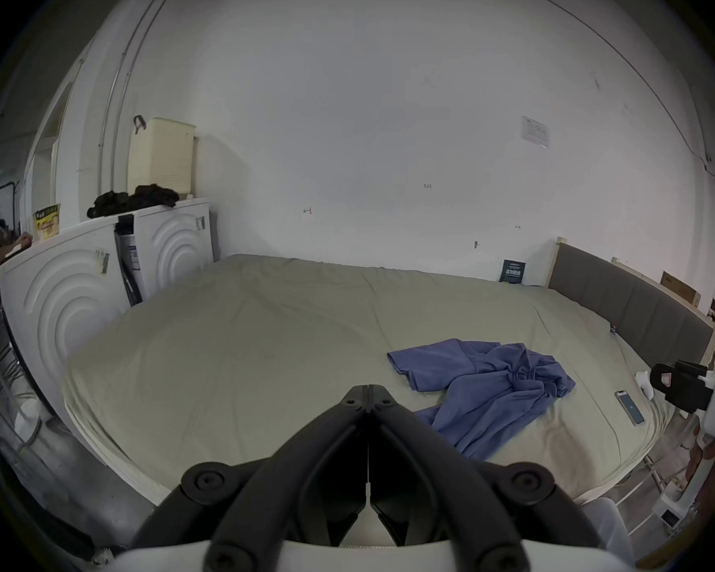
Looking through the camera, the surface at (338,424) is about 3 in away.
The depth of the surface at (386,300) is 32 in.
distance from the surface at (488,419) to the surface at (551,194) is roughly 57 in
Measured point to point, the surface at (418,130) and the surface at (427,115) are 4 in apart.
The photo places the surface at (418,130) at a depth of 40 in.
